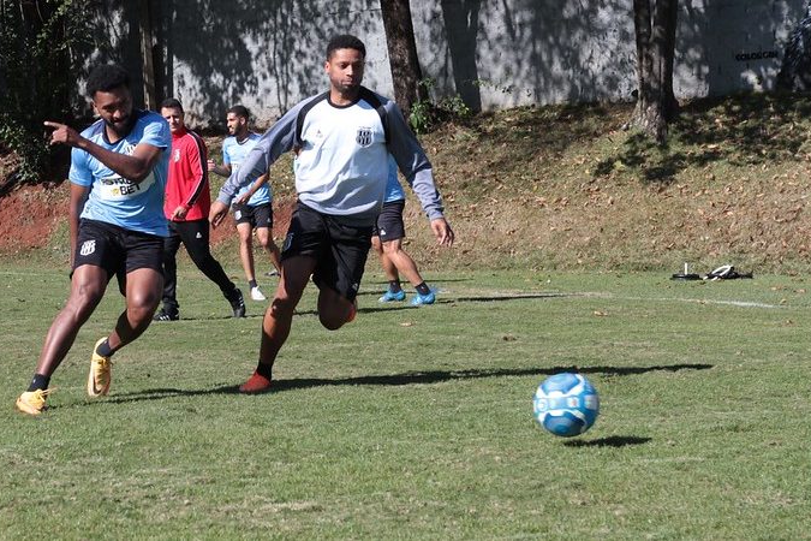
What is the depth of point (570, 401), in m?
6.75
